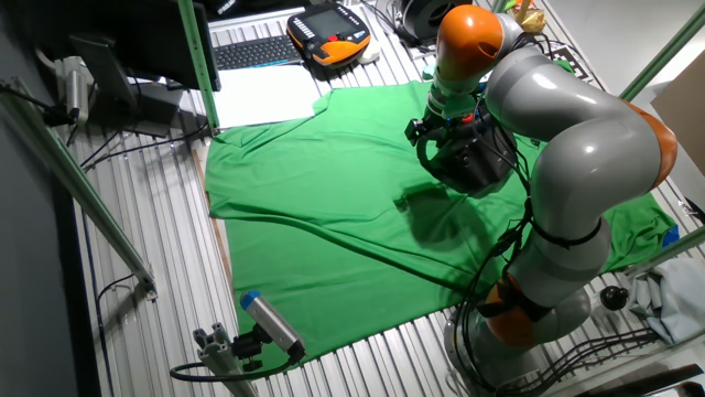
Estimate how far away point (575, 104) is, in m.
0.801
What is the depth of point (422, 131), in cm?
126.6
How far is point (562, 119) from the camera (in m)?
0.818
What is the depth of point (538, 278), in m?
0.887
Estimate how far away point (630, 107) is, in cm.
76.9
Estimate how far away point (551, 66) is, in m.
0.837
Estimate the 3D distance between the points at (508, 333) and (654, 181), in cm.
39.0
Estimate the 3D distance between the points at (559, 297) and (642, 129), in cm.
32.5
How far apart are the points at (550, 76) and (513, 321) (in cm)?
44.5
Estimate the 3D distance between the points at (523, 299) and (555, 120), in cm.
32.6
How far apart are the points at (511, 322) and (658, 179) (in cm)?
36.7
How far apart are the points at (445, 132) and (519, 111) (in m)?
0.493
